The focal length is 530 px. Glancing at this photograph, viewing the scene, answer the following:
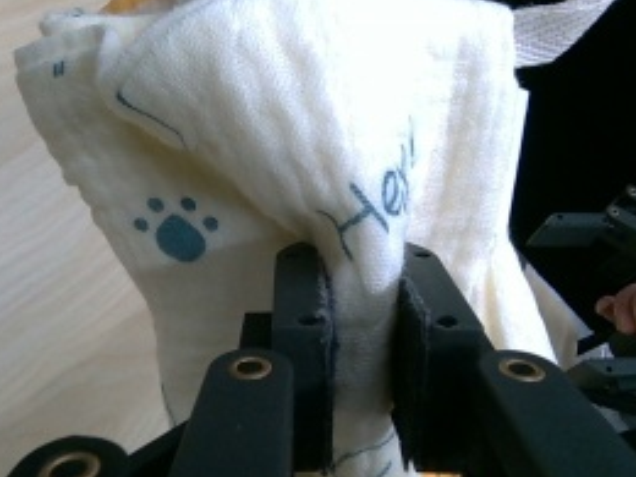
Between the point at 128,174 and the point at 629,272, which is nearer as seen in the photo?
the point at 128,174

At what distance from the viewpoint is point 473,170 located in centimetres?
12.0

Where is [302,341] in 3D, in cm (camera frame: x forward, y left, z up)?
(7.6, 0.2, -1.5)

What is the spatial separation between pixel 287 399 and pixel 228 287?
53mm

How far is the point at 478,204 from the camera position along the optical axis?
123mm

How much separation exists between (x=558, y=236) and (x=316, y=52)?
264 millimetres

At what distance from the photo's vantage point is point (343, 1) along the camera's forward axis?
94mm

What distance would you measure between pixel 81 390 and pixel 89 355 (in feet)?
0.047

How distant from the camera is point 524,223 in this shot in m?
0.473

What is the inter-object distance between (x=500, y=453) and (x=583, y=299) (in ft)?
1.443

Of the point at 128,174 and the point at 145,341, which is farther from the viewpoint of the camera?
the point at 145,341

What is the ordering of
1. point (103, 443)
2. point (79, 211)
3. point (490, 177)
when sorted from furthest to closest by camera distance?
point (79, 211) → point (490, 177) → point (103, 443)

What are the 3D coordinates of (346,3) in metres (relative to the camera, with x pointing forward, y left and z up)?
(0.094, -0.005, 0.041)

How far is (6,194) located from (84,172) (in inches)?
6.07

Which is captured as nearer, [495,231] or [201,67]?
[201,67]

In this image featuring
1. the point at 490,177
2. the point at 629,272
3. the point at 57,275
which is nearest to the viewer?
the point at 490,177

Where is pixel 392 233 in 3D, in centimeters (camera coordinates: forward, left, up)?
(9.1, -1.3, 0.1)

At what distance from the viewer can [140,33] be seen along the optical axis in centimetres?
9.2

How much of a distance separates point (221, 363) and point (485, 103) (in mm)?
80

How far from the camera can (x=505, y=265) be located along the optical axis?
0.136m

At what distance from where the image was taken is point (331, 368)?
8.3 centimetres

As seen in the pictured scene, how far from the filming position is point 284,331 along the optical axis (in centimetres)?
7.6

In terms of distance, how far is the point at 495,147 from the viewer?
119 mm
